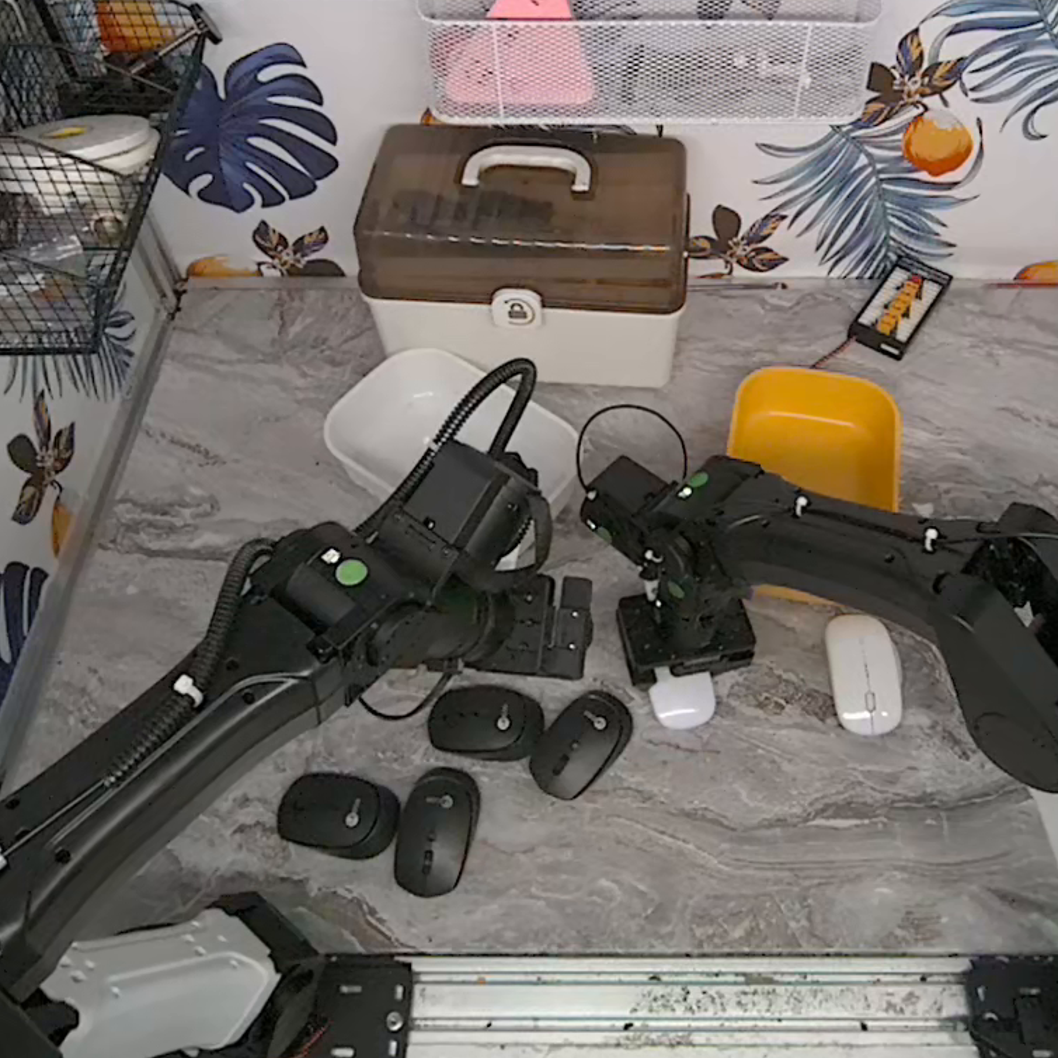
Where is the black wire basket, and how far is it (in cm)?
(0, 209), 95.7 cm
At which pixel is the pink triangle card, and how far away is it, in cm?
(526, 55), 88.5 cm
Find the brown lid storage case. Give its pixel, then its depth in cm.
(525, 251), 98.4 cm
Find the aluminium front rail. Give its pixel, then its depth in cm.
(483, 1023), 77.2 cm
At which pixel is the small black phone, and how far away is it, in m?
(902, 303), 1.199 m
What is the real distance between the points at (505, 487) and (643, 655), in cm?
28.8
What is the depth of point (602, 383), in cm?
112.9
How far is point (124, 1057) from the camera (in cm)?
54.5
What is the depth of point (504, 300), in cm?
101.2
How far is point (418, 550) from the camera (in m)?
0.584
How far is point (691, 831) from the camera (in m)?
0.848
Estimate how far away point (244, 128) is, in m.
1.105
